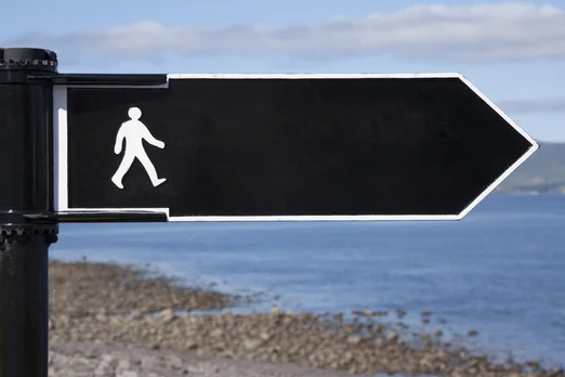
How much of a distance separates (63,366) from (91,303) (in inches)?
607

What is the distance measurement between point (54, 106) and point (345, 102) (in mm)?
742

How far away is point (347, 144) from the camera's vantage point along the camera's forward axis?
2.05 metres

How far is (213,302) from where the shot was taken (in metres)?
27.8

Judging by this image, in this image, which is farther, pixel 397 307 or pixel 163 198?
pixel 397 307

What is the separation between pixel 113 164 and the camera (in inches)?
80.4

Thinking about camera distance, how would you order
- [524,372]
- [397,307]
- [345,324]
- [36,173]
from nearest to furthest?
[36,173]
[524,372]
[345,324]
[397,307]

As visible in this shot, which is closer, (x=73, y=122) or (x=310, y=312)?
(x=73, y=122)

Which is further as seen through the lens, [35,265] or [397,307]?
[397,307]

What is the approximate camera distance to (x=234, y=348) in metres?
19.0

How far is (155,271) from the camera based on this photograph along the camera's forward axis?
3887 centimetres

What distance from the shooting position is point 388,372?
17.7 meters

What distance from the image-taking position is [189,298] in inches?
1120

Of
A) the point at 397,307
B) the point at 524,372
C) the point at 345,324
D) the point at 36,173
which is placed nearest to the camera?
the point at 36,173

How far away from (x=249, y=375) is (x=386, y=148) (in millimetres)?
12860

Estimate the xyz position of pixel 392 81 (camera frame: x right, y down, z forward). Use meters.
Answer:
(0.28, -0.27, 2.08)

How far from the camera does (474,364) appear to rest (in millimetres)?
19211

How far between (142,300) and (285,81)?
26.2 meters

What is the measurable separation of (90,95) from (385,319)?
79.2 ft

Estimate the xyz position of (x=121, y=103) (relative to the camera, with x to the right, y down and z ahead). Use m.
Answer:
(-0.41, -0.22, 2.06)

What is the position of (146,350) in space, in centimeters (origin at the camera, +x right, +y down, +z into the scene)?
(-301, 358, 1786)

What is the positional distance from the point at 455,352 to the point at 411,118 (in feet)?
63.6

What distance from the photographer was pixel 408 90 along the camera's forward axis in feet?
6.86
